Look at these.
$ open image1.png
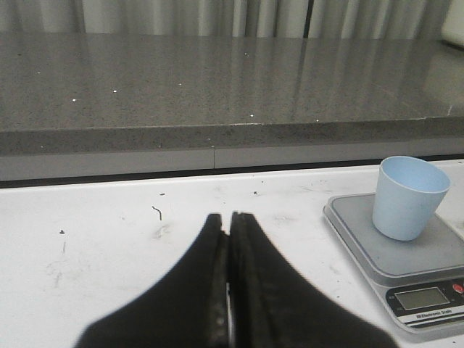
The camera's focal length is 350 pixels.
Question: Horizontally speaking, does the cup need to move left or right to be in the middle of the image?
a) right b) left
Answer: b)

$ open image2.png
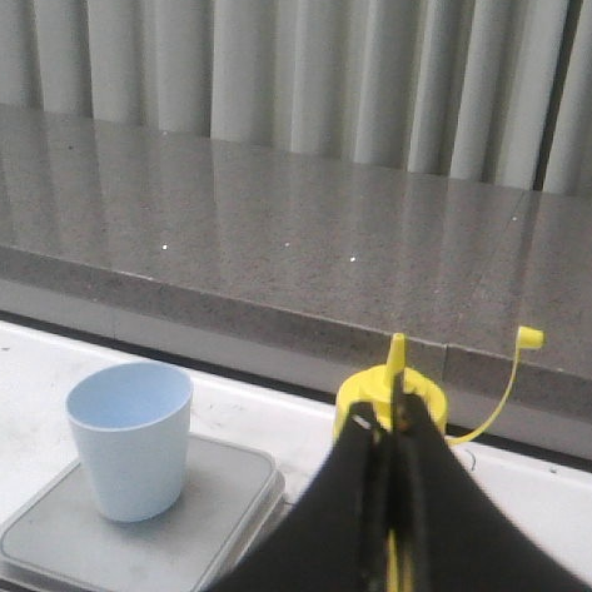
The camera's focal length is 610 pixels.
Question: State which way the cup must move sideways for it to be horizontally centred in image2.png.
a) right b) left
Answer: a)

